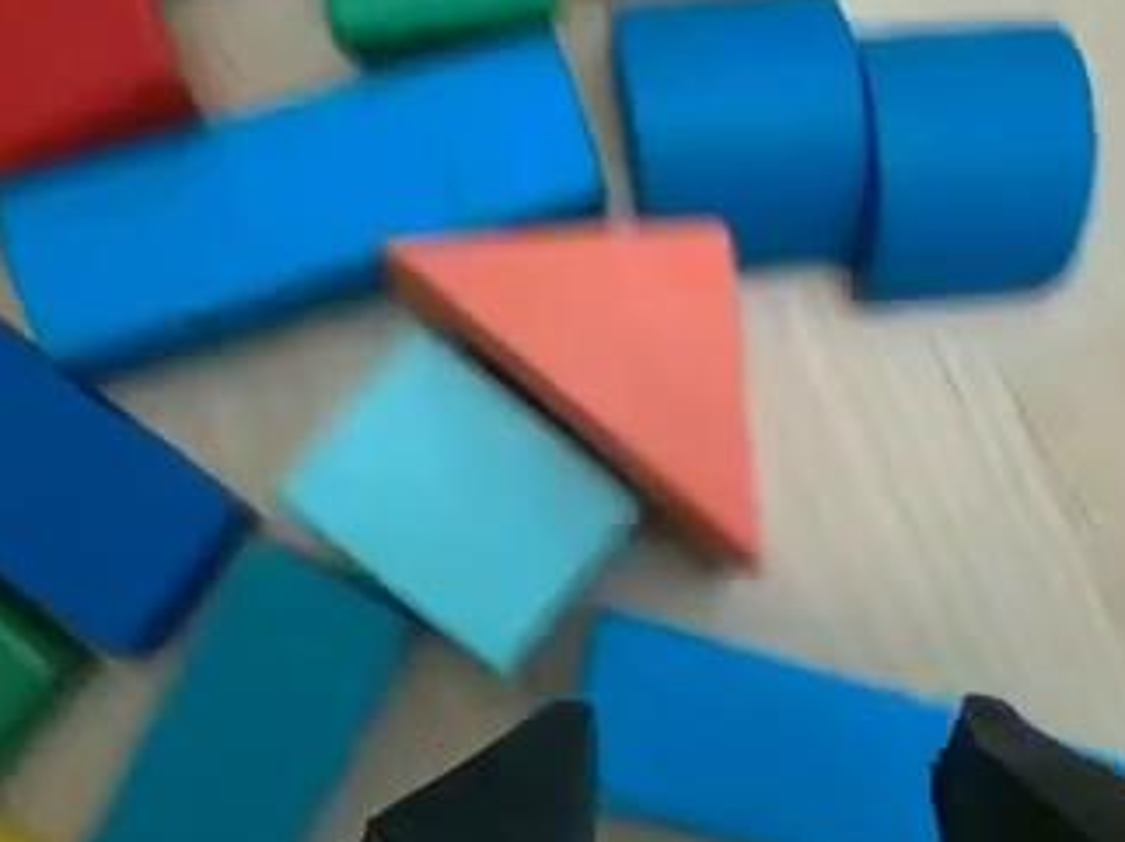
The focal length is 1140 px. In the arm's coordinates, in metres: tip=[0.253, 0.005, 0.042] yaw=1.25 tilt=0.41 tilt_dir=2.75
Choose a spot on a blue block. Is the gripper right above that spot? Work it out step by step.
Blue block: pixel (770, 752)
Going straight down, the gripper lands at: (746, 702)
Error right in the image ~ 0.002 m
Error up in the image ~ -0.007 m
Image right, in the arm's axes = (cos(yaw), sin(yaw)) = (cos(1.25), sin(1.25)) = (0.315, 0.949)
Image up, in the arm's axes = (-sin(yaw), cos(yaw)) = (-0.949, 0.315)
Move = error right * image right + error up * image up = 0.002 * (0.315, 0.949) + (-0.007) * (-0.949, 0.315) = (0.007, 0.000) m
Target = tip + move = (0.253, 0.005) + (0.007, 0.000) = (0.260, 0.005) m
Distance to move = sqrt(0.007**2 + 0.000**2) = 0.007 m
Lined up (within 0.02 m)? 0.007 < 0.02, so yes
